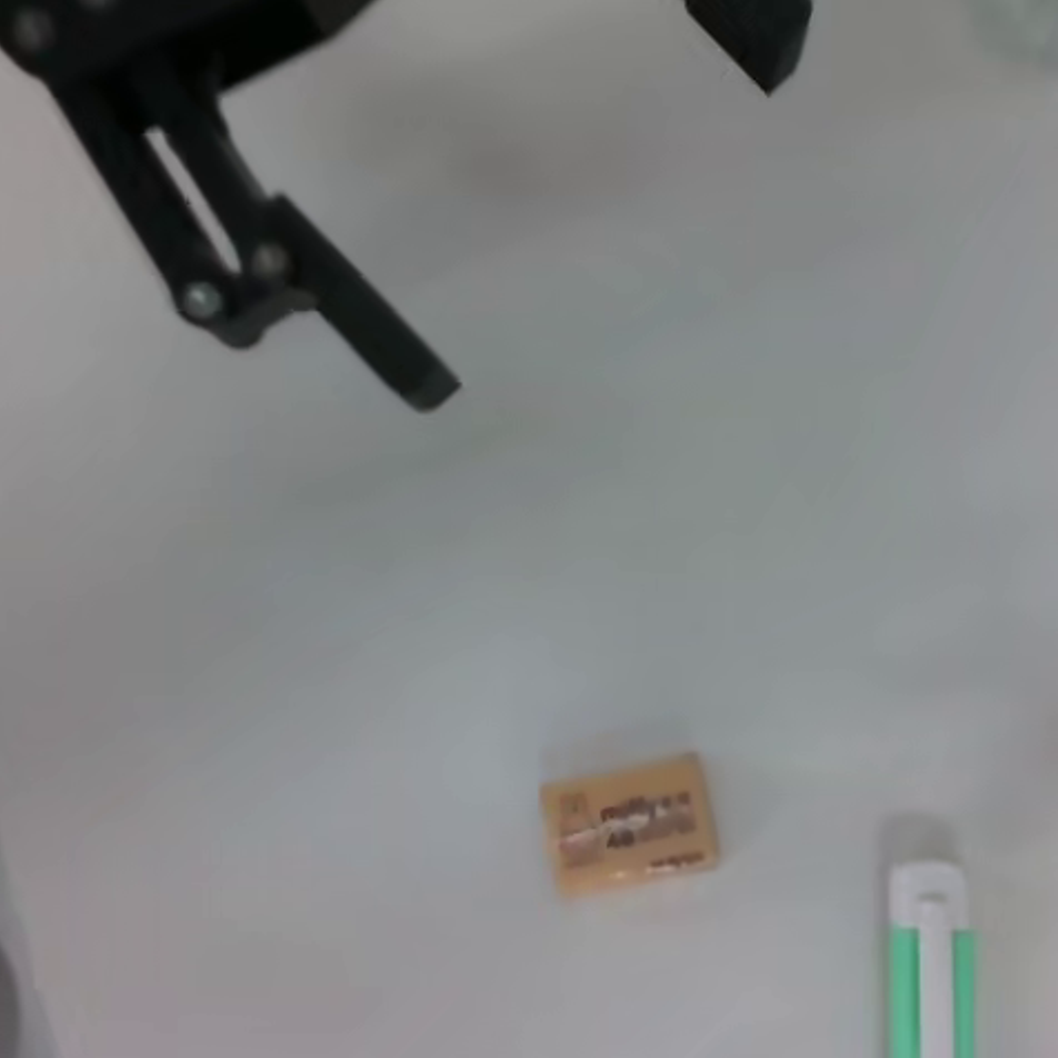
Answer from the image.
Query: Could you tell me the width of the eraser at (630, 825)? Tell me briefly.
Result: My estimate is 2.1cm.
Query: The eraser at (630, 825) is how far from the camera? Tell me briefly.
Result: Depth: 25.7cm.
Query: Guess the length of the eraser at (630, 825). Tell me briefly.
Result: That's around 3.2cm.
